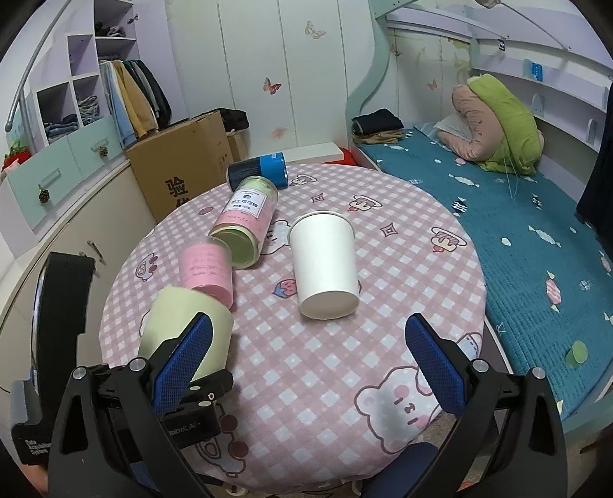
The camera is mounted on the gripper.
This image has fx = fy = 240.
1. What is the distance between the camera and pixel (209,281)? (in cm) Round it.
Estimated at 22cm.
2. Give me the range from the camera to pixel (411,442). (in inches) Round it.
Depth: 5in.
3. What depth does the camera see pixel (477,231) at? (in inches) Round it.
Maybe 27in.
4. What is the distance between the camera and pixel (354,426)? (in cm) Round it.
It's about 14cm away.
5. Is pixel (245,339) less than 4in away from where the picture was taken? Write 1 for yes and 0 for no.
0
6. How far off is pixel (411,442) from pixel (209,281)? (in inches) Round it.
About 9in.
